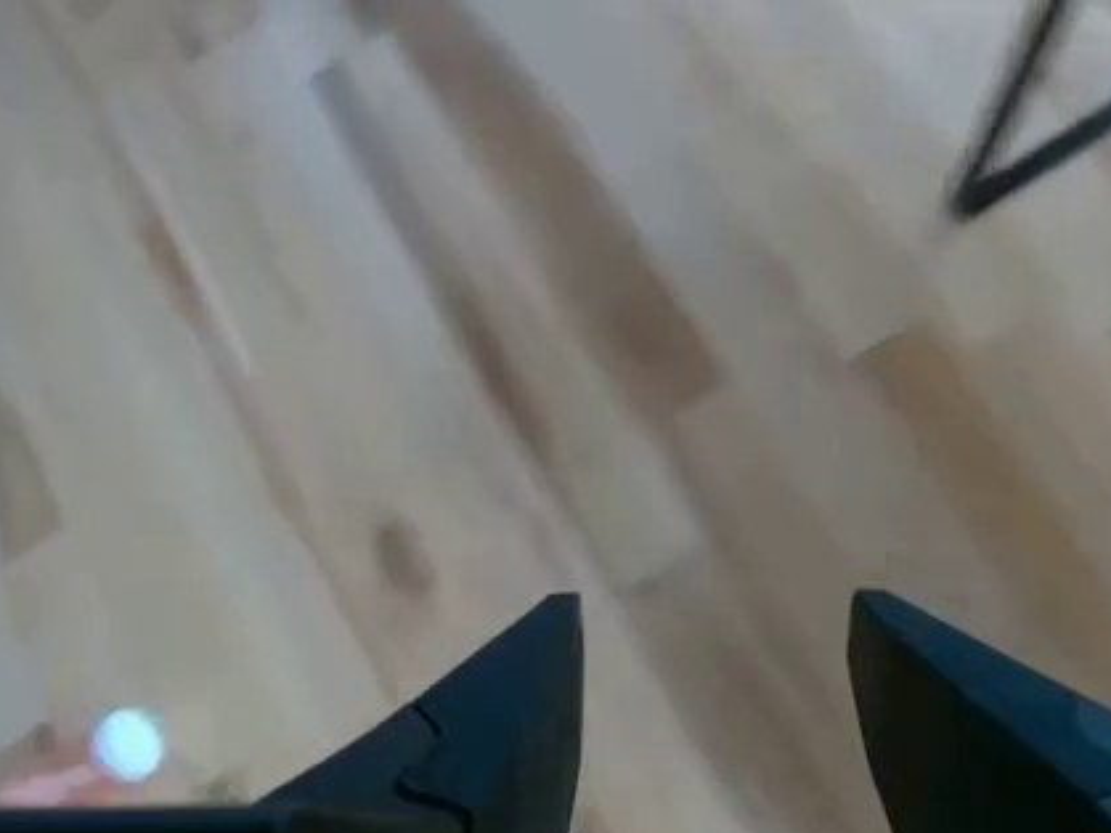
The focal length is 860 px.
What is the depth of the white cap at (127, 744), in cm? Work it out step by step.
Physical size ~ 2.7 cm
Endpoints: (127, 709), (127, 781)
Apparent size = 781 - 709 = 72 px
Depth = focal length * physical size / apparent size = 860 * 2.7 / 72 = 32.2 cm
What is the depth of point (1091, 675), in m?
0.313
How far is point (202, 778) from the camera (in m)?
0.336
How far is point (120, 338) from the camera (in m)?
0.379
